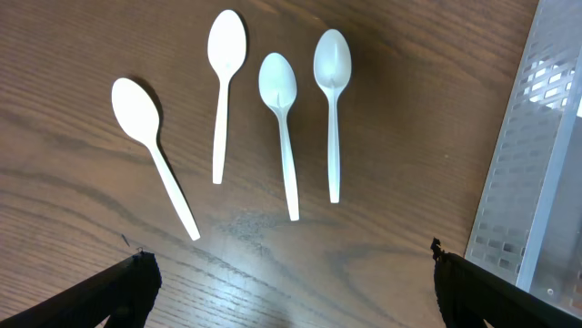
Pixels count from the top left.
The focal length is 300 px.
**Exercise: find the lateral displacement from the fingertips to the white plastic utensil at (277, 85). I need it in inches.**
Left by 0.6 in

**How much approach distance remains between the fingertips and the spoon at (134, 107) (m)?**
0.206 m

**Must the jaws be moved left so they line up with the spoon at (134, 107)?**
Yes

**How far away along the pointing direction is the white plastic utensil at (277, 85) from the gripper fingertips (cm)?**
22.5 cm

